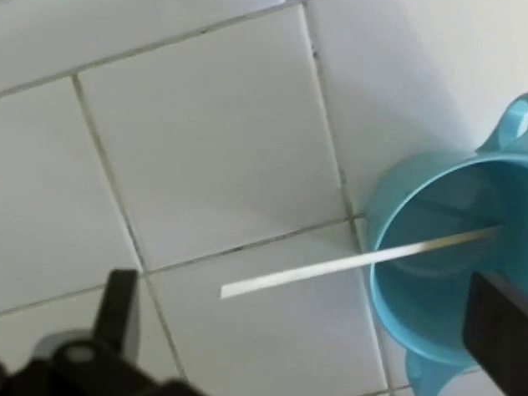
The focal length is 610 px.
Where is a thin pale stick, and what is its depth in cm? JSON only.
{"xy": [297, 273], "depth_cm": 33.0}
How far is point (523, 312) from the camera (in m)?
0.134
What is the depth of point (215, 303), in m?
0.338
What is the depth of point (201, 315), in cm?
34.1
